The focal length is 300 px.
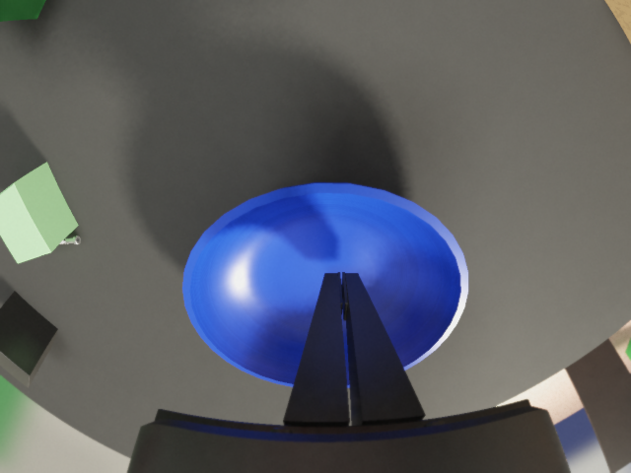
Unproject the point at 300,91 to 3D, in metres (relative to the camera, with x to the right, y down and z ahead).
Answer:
(-0.005, -0.049, 0.093)

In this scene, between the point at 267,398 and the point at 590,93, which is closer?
the point at 590,93

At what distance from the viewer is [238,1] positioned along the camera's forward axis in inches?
2.96

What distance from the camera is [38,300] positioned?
0.516 ft

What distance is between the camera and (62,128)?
0.094m

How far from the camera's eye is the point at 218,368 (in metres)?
0.182

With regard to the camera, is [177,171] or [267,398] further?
[267,398]

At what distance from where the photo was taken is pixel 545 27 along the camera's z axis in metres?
0.072

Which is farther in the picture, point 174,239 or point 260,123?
point 174,239

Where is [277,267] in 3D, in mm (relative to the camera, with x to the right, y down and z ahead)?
(-16, 13, 129)

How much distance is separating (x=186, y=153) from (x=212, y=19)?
5.1cm

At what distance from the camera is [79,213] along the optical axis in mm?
118

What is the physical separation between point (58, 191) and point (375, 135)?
0.484 feet

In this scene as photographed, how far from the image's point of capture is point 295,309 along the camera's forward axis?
143mm

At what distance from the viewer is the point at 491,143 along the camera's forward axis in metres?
0.101

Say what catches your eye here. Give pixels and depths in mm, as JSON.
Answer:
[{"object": "bolt", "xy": [71, 239], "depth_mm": 123}, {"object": "cube", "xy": [24, 338], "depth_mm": 144}, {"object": "block", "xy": [35, 215], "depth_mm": 93}, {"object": "bowl", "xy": [287, 262], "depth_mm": 127}]

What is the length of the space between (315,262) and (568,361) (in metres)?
0.277

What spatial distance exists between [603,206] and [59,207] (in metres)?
0.284
